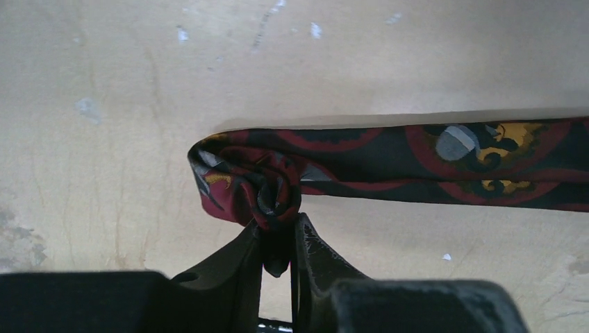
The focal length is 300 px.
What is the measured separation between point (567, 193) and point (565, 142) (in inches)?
1.27

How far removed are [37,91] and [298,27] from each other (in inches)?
6.76

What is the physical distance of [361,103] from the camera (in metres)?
0.159

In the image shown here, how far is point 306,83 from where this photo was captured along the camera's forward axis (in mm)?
159

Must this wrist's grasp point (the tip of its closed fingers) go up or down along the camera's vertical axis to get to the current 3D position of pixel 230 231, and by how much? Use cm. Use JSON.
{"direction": "down", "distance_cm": 2.0}

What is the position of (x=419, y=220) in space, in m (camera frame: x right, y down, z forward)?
(0.076, 0.033, 0.188)

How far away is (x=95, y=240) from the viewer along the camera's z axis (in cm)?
24.5

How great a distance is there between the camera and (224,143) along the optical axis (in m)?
0.175

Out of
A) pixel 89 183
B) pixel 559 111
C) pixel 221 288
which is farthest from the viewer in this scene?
pixel 89 183

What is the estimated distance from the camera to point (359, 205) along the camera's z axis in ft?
0.621

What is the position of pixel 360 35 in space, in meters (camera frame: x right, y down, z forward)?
(0.030, -0.065, 0.144)

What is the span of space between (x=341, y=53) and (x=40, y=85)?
0.187m

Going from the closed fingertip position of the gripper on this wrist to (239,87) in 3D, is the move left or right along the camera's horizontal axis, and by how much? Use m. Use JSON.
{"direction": "left", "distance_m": 0.025}

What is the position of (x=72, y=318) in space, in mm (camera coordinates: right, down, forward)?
(-24, 16, 31)

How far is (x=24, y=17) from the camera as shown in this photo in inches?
6.55

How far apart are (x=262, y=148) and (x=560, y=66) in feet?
0.490

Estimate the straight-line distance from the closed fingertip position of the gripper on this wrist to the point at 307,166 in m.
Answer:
0.036

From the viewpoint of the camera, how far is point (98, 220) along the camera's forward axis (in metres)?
0.233

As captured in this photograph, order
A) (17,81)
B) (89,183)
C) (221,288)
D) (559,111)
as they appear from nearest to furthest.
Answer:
(221,288) < (559,111) < (17,81) < (89,183)

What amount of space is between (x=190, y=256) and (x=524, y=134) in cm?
23.3

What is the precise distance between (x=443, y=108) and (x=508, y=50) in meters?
0.036

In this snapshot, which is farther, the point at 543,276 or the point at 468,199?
the point at 543,276

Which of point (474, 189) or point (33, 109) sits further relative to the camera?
point (33, 109)

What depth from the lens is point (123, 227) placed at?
233 millimetres

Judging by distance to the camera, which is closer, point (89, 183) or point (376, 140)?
point (376, 140)

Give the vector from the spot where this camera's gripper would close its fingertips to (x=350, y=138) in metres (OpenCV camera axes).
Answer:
(0.035, -0.042, 0.013)

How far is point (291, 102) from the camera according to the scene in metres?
0.165
